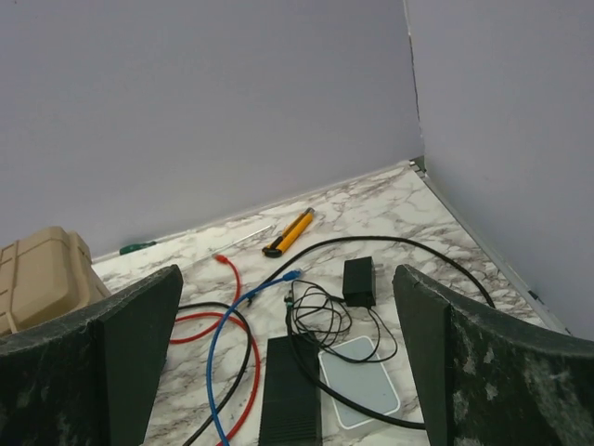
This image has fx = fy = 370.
Which is farther away in this picture, the spot at pixel (130,403) or the spot at pixel (293,242)? Tell me briefly.
The spot at pixel (293,242), it's more distant.
Which object, the spot at pixel (262,231) or the spot at pixel (131,376), has more distance to the camera? Tell me briefly.
The spot at pixel (262,231) is the farther one.
Looking at this photo, is the spot at pixel (416,233) or the spot at pixel (538,29) farther from where the picture was taken? Tell me briefly.
The spot at pixel (416,233) is more distant.
At what distance from the camera does the spot at pixel (485,399) appear? Tell me briefly.
The depth is 7.4 cm.
